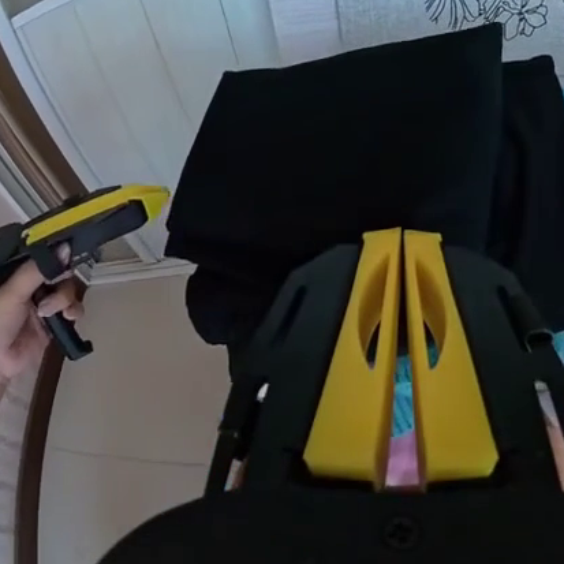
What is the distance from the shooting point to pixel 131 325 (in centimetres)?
149.8

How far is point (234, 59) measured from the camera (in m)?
0.802

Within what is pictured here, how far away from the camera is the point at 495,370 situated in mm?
67

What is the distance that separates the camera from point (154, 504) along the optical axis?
3.753ft

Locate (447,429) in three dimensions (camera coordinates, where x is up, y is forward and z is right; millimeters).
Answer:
(-27, 62, 28)

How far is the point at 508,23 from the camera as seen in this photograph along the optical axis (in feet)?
1.685

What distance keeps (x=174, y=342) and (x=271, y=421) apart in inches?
54.83

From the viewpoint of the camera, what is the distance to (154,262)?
1.546m

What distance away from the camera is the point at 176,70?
0.840 metres

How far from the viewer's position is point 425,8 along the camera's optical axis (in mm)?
531

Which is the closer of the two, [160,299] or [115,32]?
[115,32]

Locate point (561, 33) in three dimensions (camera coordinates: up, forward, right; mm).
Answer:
(488, 498, 517)

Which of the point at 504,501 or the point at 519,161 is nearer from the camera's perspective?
the point at 504,501

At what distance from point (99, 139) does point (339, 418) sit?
1184mm

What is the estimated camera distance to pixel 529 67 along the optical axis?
263 mm

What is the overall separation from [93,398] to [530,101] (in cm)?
159.9

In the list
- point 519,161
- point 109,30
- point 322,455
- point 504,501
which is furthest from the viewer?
point 109,30

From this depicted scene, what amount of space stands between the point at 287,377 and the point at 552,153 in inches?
11.82

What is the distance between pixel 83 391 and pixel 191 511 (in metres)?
1.630

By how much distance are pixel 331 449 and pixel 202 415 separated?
4.134 ft

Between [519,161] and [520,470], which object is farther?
[519,161]

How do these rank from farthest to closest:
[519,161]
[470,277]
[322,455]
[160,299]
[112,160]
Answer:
[160,299] > [112,160] > [519,161] > [470,277] > [322,455]

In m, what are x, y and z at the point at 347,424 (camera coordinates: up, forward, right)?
(-0.026, 0.069, 0.011)
